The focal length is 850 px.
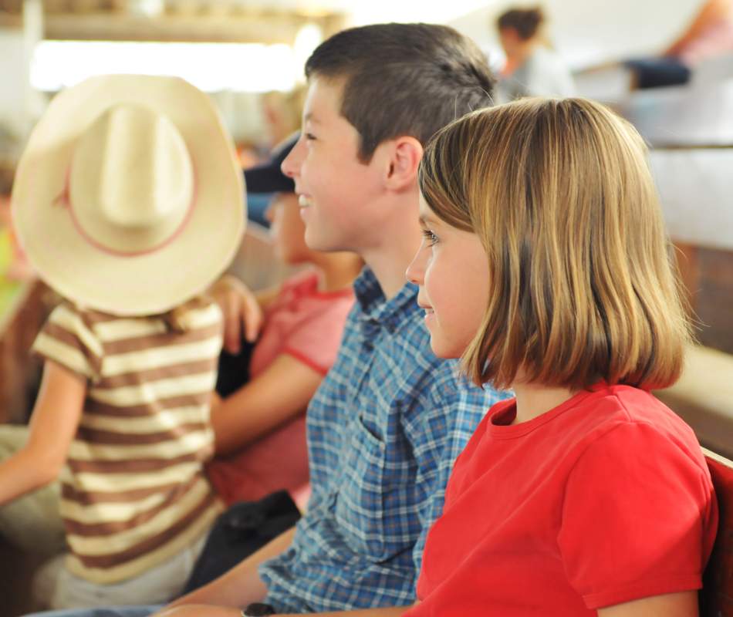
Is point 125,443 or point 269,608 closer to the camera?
point 269,608

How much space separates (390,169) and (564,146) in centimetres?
42

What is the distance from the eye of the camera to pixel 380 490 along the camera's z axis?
949mm

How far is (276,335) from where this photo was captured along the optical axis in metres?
1.70

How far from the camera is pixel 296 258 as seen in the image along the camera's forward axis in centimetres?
176

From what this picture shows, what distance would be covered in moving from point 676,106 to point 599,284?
106 inches

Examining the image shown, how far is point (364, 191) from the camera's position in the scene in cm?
108

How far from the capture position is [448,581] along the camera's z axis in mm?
690

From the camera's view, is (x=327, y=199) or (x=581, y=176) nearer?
(x=581, y=176)

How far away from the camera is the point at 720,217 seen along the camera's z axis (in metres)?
1.65

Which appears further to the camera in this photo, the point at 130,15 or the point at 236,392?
the point at 130,15

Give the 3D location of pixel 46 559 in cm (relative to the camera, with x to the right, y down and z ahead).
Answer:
(-78, 61, 205)

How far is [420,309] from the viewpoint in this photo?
100 centimetres

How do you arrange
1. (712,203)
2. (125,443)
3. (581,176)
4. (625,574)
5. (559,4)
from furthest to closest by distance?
(559,4), (712,203), (125,443), (581,176), (625,574)

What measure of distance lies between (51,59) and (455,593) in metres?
11.0

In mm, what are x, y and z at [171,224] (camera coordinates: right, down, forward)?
(-350, -152, 1521)

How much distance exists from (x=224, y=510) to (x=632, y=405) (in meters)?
0.97

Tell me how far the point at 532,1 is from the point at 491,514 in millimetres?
6323

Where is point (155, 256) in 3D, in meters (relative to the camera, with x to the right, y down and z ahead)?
(-0.38, -0.09, 1.52)

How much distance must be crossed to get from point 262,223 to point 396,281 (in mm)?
2363

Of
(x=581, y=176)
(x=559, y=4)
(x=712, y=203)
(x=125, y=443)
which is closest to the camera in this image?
(x=581, y=176)

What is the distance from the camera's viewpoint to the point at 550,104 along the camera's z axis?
0.71 metres

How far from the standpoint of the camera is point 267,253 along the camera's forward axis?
2.68 m
